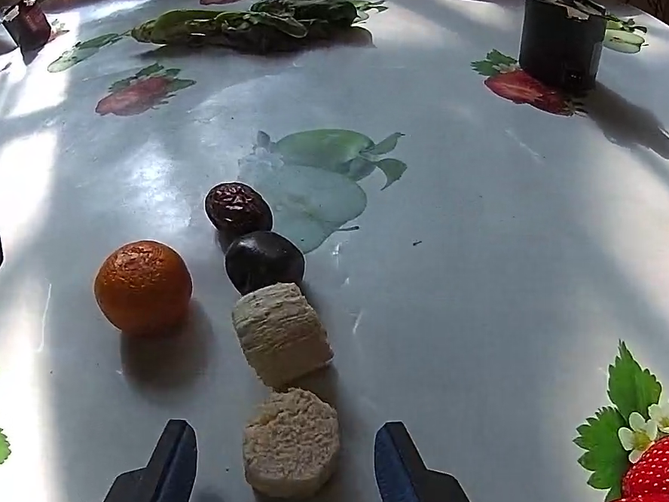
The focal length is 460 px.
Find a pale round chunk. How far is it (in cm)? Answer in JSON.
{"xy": [291, 436], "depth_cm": 11.5}
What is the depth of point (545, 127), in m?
0.208
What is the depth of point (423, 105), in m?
0.230
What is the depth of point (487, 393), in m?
0.129
